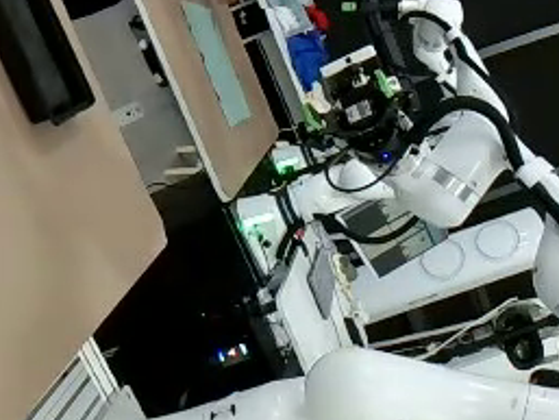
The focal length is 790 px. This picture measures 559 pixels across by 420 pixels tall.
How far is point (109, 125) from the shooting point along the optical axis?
103.5 cm

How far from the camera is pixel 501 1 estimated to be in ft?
14.65

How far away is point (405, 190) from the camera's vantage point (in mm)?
1067

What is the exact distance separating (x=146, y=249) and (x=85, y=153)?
149 millimetres

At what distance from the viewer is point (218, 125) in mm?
2106

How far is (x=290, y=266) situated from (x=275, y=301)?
0.660 feet

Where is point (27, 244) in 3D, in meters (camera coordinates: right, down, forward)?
(-0.236, 0.028, 0.711)

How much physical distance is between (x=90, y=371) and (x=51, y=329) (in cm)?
31.7

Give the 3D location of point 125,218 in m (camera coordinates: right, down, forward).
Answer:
(-0.191, 0.008, 0.963)

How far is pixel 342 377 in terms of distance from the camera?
842mm

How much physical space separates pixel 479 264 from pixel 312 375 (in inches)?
36.13

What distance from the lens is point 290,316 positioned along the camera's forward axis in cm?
207.0

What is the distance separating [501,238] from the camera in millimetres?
1737

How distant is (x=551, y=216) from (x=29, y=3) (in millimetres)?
691

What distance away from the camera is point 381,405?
82.1 cm

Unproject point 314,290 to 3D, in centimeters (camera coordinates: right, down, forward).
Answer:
(10.5, 24.3, 238.8)

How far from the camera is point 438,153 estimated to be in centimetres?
104.8
